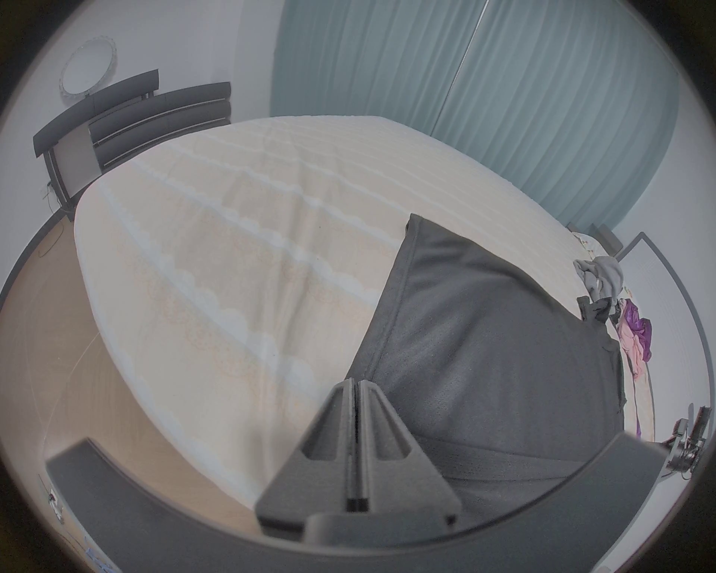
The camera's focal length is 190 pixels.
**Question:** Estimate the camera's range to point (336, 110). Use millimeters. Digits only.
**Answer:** 1280

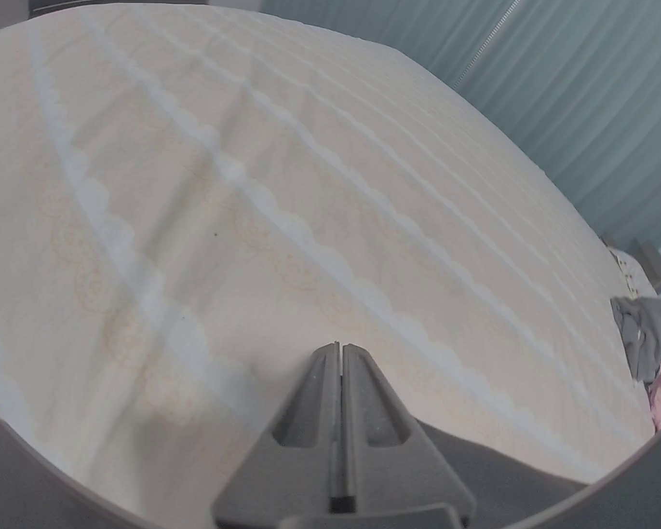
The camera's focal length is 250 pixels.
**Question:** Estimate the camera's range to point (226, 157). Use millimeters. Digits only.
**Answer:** 139

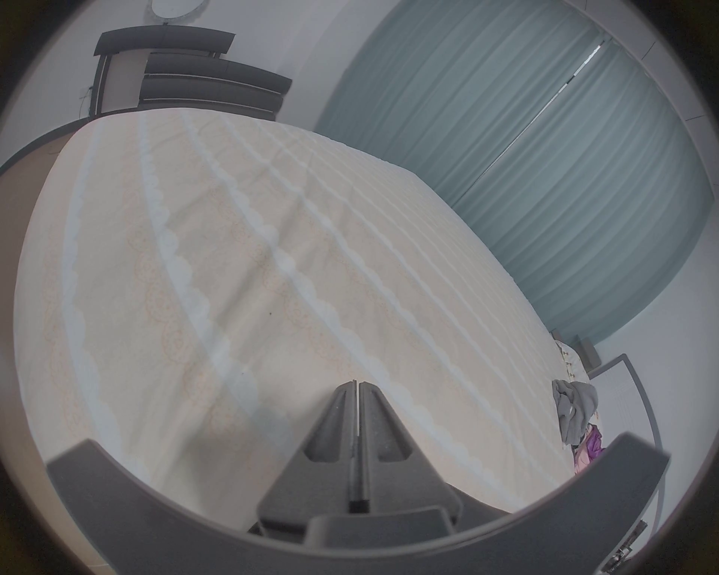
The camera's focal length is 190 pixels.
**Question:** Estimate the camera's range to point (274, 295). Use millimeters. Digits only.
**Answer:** 130

